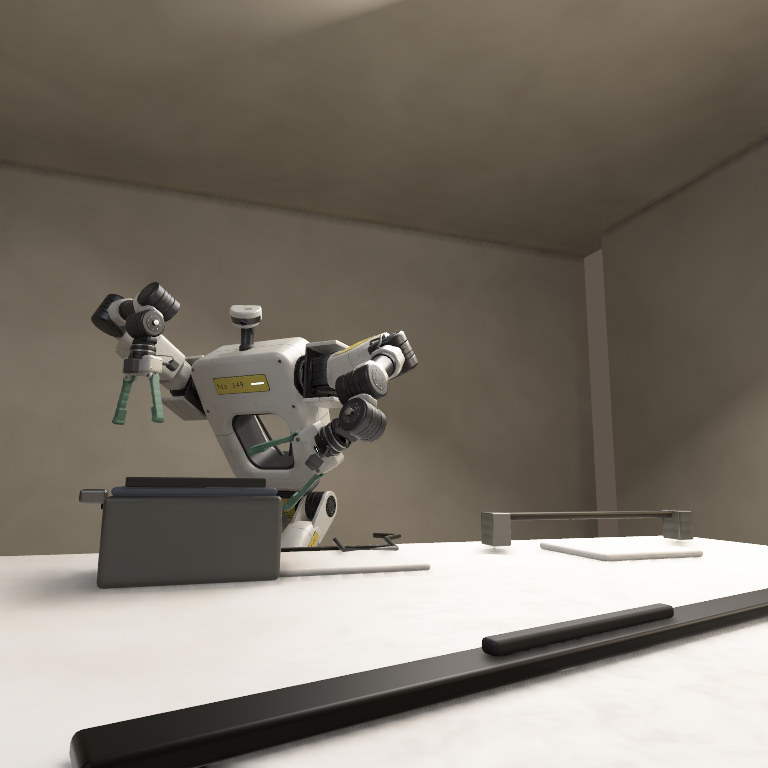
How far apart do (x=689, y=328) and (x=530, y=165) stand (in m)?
1.319

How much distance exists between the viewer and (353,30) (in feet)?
7.403

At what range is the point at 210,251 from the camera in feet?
11.670

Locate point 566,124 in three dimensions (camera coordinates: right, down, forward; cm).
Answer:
(90.9, -129.3, 284.1)

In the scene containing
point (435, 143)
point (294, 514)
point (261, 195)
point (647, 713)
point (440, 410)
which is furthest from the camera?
point (440, 410)

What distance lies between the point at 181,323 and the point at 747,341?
3148 millimetres

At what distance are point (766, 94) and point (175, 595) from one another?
316.9 centimetres

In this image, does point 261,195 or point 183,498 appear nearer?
point 183,498

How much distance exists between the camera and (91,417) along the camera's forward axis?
319.2 cm

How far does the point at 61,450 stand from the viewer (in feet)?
10.231

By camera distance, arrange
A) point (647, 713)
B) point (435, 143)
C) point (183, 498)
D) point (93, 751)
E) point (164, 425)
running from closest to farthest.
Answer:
1. point (93, 751)
2. point (647, 713)
3. point (183, 498)
4. point (435, 143)
5. point (164, 425)

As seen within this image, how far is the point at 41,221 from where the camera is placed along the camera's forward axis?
128.36 inches

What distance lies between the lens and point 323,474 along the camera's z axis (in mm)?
1181

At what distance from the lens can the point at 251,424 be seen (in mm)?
2037

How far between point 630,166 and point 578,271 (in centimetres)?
134.2

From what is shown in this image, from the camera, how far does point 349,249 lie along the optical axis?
387.5cm

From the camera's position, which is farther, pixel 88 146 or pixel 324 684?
pixel 88 146

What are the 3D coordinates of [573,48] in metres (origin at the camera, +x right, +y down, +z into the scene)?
(0.778, -1.377, 2.341)

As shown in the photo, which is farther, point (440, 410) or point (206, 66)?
point (440, 410)

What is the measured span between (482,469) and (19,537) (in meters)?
2.778

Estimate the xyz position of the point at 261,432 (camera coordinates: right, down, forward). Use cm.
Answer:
(-44.5, 17.6, 207.3)

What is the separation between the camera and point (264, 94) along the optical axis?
8.653 ft

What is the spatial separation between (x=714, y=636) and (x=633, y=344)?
3.380 meters
